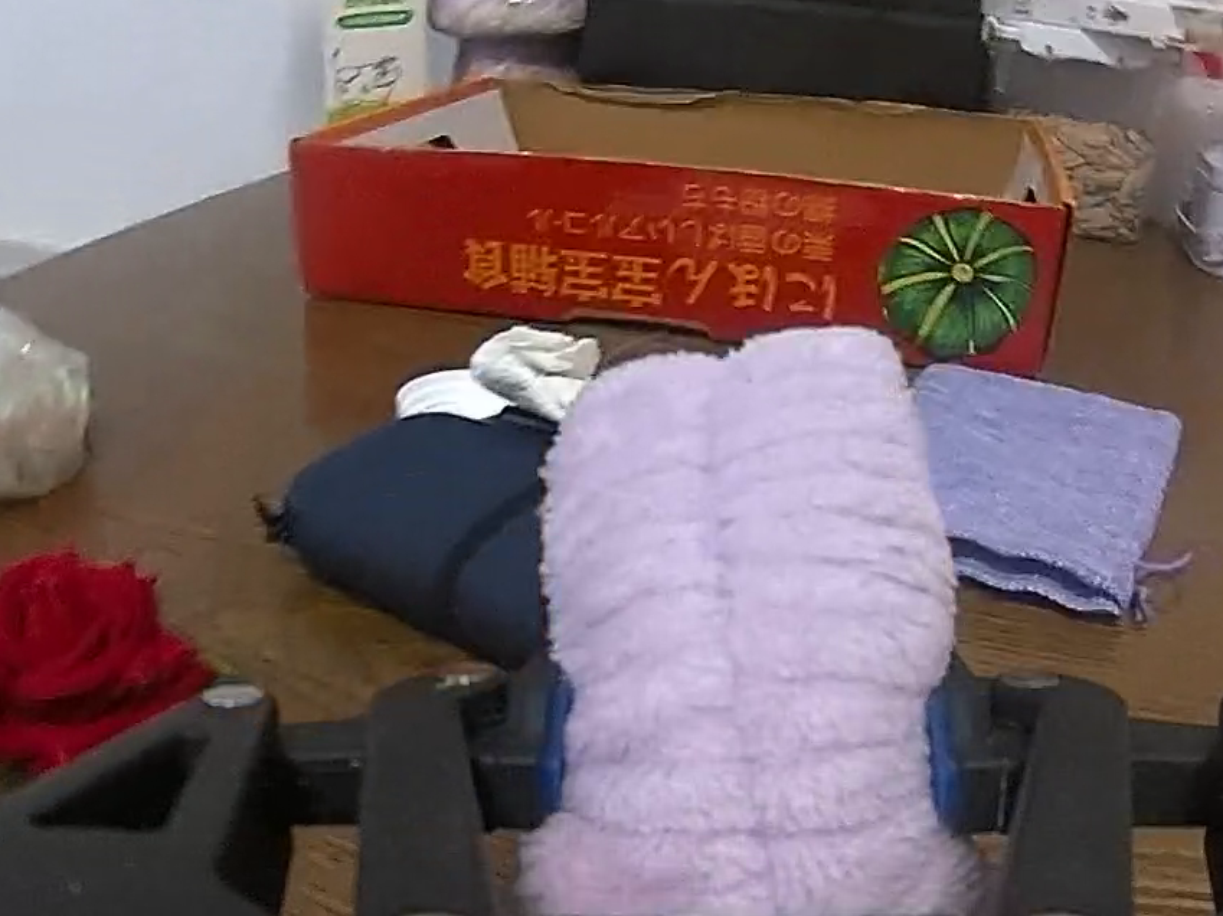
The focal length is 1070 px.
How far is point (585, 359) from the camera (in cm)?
30.5
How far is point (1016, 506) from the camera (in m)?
0.30
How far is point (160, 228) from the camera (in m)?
0.56
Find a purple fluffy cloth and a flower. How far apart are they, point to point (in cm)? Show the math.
Purple fluffy cloth: at (749, 575), depth ≈ 10.8 cm
Flower: at (62, 660), depth ≈ 17.3 cm
Gap in the image plane ≈ 13.9 cm
Depth gap = 17.3 - 10.8 = 6.5 cm
Total distance = √(gap in the image plane² + depth gap²) = √(13.9² + 6.5²) = 15.3 cm
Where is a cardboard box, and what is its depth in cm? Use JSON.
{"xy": [718, 212], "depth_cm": 39.7}
